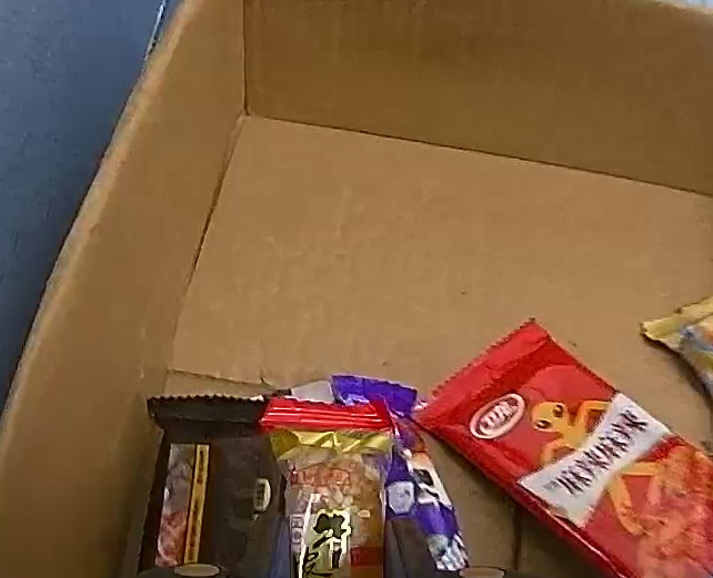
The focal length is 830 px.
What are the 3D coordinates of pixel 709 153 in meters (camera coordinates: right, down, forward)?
(0.156, -0.061, 0.340)

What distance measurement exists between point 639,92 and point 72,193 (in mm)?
227

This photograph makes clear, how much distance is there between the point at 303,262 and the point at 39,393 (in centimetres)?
15.3

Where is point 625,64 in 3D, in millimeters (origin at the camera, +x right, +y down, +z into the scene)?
(108, -91, 312)

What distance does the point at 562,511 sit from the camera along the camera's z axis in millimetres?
253

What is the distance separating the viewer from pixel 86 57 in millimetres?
300

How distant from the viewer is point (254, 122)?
1.203 ft

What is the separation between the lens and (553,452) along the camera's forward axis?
0.889 ft

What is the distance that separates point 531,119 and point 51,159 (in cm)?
19.7

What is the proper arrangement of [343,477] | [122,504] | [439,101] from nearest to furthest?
[343,477], [122,504], [439,101]

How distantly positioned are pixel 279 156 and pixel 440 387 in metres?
0.13

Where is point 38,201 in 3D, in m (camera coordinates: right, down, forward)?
(-0.106, -0.030, 0.262)

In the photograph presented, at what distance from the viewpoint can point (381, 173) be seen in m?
0.36

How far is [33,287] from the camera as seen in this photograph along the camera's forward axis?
0.26m

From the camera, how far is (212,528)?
0.803 ft

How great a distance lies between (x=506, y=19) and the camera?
30.5 centimetres

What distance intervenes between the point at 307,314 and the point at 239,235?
0.05 meters

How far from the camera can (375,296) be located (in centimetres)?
32.3

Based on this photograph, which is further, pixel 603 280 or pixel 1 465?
pixel 603 280

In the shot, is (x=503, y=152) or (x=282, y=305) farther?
(x=503, y=152)

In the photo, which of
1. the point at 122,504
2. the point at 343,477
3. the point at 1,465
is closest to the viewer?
the point at 343,477

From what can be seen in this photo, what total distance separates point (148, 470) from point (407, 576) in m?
0.19
